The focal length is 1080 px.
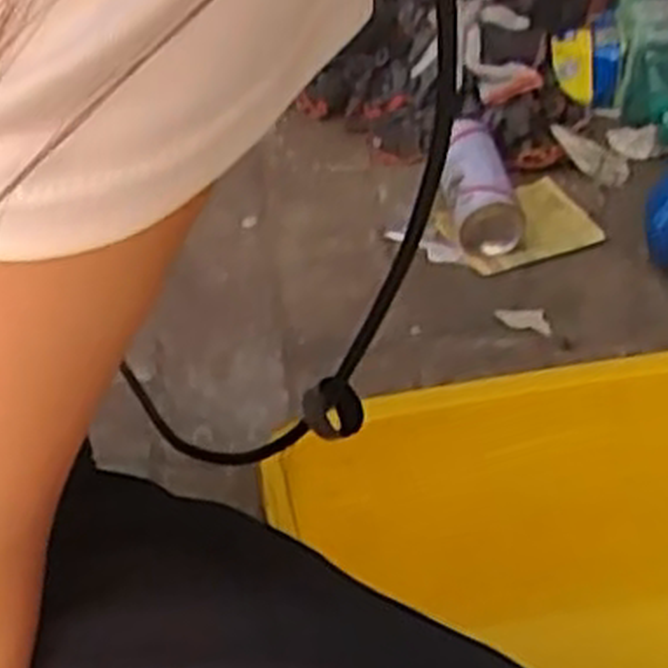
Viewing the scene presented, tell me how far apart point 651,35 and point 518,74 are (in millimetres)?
161

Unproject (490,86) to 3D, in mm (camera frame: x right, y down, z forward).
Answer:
(178, -285, 1337)

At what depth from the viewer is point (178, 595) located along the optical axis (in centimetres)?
33.0

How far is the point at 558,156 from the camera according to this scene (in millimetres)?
1291

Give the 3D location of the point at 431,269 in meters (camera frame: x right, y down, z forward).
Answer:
(0.098, -0.064, 1.154)

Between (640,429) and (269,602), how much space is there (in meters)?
0.51

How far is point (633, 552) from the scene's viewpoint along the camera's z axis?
787mm

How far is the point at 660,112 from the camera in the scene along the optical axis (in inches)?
51.95

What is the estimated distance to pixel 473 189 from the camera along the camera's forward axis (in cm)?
116.4

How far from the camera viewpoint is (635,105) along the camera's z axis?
4.433 feet

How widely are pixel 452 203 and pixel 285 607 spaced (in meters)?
0.88

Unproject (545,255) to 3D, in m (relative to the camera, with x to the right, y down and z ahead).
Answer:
(0.218, -0.079, 1.195)

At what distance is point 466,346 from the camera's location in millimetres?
1072

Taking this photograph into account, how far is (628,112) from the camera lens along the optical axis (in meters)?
1.35

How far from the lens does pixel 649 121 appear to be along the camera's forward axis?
1336 millimetres
